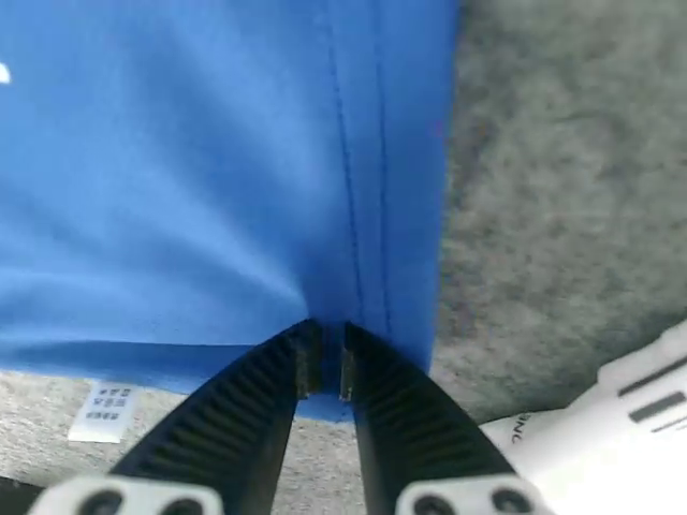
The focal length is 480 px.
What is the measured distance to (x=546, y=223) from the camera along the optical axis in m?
0.098

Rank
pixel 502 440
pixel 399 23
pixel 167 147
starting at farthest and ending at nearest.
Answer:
pixel 502 440 → pixel 167 147 → pixel 399 23

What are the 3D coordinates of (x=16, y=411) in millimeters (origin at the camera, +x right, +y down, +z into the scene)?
(-149, 67, 213)

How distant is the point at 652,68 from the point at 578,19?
0.014 m

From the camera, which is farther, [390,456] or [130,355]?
[130,355]

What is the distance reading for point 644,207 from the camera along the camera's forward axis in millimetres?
92

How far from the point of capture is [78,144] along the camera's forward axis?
0.099 metres

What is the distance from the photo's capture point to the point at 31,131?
9.8 cm

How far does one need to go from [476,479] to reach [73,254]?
10.8cm

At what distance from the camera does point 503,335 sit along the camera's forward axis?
0.123 m

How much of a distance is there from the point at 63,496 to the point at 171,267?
0.197ft

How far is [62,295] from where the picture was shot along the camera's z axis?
0.450ft

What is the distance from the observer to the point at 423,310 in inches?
4.50

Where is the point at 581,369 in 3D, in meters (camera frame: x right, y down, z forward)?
(0.059, 0.029, 0.127)

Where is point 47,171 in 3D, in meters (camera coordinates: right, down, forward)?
(-0.066, -0.019, 0.105)

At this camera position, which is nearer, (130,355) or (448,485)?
(448,485)

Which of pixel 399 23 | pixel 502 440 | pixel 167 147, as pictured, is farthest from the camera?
pixel 502 440

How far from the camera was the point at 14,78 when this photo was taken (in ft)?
0.297

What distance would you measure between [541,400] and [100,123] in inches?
5.16

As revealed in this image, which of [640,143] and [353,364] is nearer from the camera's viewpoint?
[640,143]

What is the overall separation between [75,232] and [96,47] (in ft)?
0.166

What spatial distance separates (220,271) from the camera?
11.8 cm

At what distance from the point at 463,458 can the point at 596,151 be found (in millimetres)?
59
